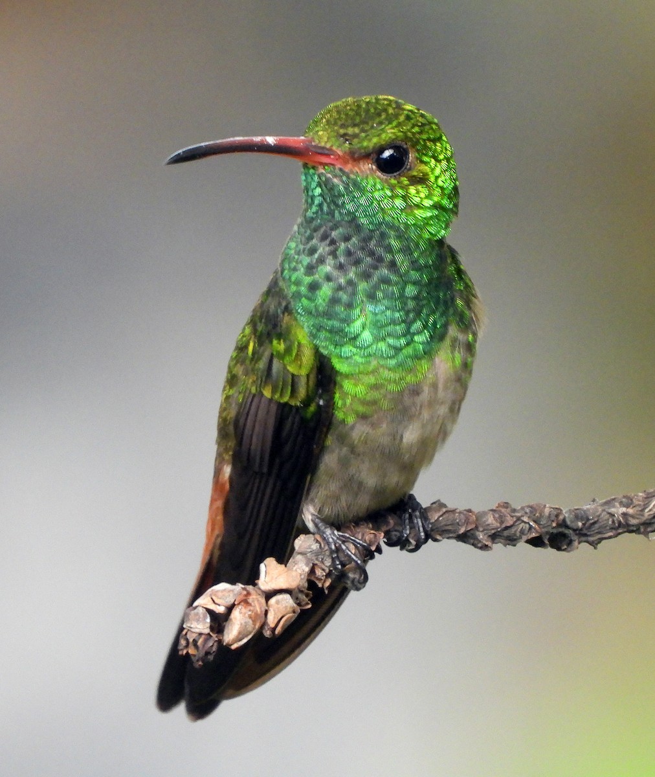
I'm wondering whether the hummingbird at <334, 370> is less wide than 60 millimetres.
A. No
B. Yes
B.

How far into the scene is the hummingbird at <334, 370>, counting from the camera?
A. 144 millimetres
B. 220 millimetres
C. 510 millimetres
D. 335 millimetres
A.

